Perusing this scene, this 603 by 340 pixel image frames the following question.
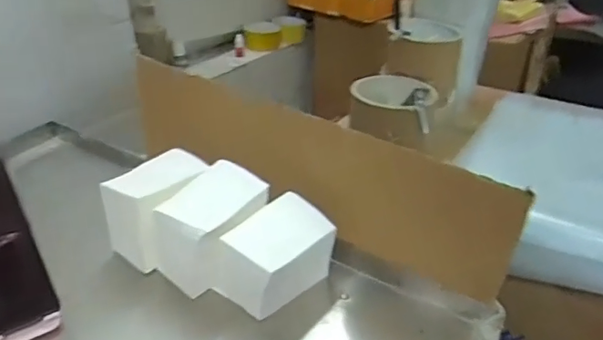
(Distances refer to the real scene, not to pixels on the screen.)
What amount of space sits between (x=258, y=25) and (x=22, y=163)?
67.7cm

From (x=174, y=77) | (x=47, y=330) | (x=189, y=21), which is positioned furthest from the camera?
(x=189, y=21)

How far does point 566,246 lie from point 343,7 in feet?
2.797

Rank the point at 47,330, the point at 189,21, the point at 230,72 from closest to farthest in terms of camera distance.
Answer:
the point at 47,330, the point at 230,72, the point at 189,21

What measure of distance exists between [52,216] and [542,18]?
3.264 ft

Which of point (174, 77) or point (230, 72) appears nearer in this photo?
point (174, 77)

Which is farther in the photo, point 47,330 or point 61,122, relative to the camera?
point 61,122

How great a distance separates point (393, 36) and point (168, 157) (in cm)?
30.6

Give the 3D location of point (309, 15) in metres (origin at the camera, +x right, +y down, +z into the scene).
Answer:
(0.018, -0.390, 1.361)

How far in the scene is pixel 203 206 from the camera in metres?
0.506

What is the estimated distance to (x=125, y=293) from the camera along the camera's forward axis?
1.841ft

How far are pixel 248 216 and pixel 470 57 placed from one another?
42.8 cm

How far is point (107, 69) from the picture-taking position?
0.891m

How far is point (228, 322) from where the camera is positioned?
1.720 feet

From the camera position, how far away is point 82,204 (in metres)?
0.680

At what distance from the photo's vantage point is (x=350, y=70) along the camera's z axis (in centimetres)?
133.5

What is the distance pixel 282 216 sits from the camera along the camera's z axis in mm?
522

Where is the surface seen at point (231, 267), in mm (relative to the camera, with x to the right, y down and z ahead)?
(-66, 93, 491)

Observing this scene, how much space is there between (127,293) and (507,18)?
3.146 ft

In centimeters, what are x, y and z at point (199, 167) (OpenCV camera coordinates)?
(-11.2, -0.2, 57.2)

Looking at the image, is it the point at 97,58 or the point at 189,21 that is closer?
the point at 97,58

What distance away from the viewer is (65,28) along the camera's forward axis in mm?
802

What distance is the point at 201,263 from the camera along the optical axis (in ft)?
1.646
